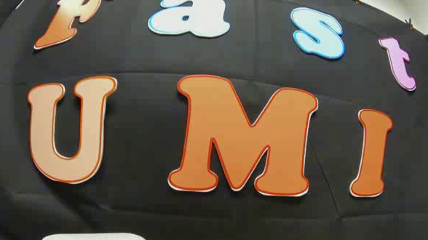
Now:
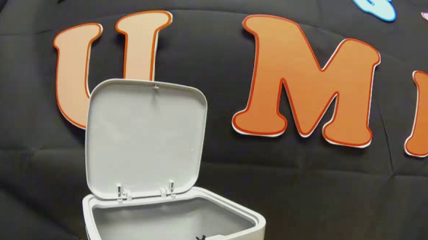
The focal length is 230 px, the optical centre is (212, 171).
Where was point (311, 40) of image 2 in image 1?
[243, 96]
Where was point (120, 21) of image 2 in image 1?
[77, 84]
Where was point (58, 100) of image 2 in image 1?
[31, 152]
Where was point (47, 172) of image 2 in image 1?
[23, 212]
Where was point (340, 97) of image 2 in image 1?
[271, 151]
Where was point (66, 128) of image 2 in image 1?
[38, 176]
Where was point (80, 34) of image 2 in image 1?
[47, 93]
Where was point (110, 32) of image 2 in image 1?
[70, 93]
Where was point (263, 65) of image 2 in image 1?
[194, 126]
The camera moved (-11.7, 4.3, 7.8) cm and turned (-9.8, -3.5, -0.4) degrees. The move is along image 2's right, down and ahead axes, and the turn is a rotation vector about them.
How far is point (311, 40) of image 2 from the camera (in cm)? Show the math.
Same point in image 1: (243, 96)
Lens distortion: too large to triangulate
Depth by eye ≈ 41.1 cm
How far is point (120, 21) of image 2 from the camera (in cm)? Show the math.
Same point in image 1: (77, 84)
Lens distortion: too large to triangulate
Depth by eye ≈ 39.3 cm
